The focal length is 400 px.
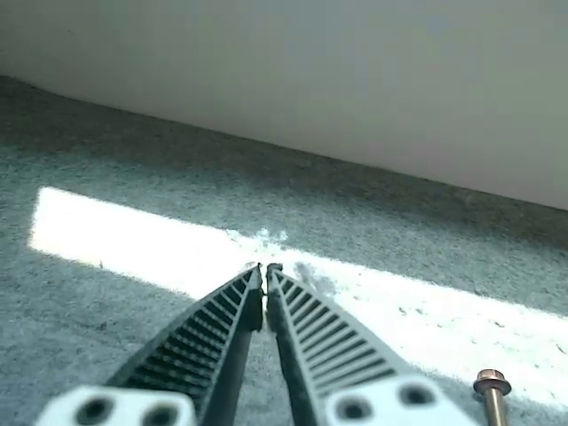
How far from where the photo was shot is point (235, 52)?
1.407 ft

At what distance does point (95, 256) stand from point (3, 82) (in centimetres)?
36.5

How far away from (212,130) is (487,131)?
1.009 feet

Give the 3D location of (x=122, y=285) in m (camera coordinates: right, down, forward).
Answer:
(-0.110, 0.049, 0.273)

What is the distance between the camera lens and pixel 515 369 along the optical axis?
0.26 meters

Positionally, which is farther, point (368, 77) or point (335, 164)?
point (335, 164)

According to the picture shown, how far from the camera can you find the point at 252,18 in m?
0.41

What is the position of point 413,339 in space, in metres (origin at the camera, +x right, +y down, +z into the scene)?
(0.087, 0.085, 0.272)

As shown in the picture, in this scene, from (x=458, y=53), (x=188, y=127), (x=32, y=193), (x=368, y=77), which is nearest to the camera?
(x=32, y=193)

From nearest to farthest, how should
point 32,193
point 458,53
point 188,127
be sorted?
point 32,193 < point 458,53 < point 188,127

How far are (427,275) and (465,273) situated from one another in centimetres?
3.6

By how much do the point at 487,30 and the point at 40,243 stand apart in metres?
0.42

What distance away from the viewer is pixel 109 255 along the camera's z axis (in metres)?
0.29

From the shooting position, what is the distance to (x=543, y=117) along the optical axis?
0.40 m

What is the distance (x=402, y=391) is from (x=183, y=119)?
1.518 ft

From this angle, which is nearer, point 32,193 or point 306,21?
point 32,193

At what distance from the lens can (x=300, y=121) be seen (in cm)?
45.7

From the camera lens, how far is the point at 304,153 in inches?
18.59

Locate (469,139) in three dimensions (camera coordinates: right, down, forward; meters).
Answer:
(0.198, -0.079, 0.430)

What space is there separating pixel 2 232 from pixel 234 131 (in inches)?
10.37

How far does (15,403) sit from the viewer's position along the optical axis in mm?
201

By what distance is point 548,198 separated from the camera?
0.45 m

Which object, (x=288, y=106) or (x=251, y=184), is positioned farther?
(x=288, y=106)
